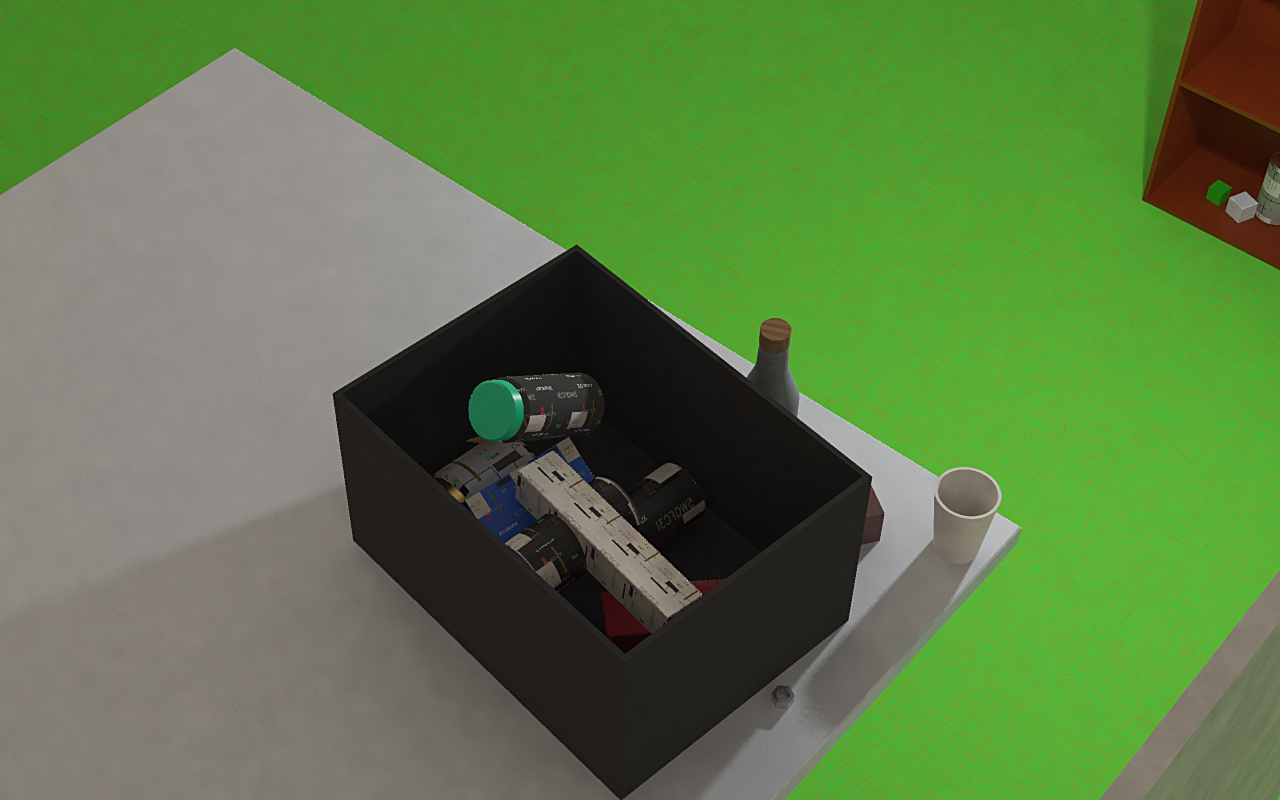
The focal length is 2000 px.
Operator: checking depth order, the cup near (963, 512) or the surface at (220, 73) nearer the camera?
Robot: The cup near (963, 512)
Operator: checking depth order, the box near (607, 542) or the surface at (337, 383) nearer the camera?
Robot: The box near (607, 542)
Operator: Measure how far the nut near (785, 692) and the box near (607, 542) are from each other. Give it in m.
Robot: Approximately 0.25 m
Operator: How far does the jar near (536, 407) lie from the point of view of this shot? Give it in m.
Robot: Approximately 1.81 m
Operator: Range to the surface at (75, 769)? Give it in m.
Robot: Approximately 1.83 m
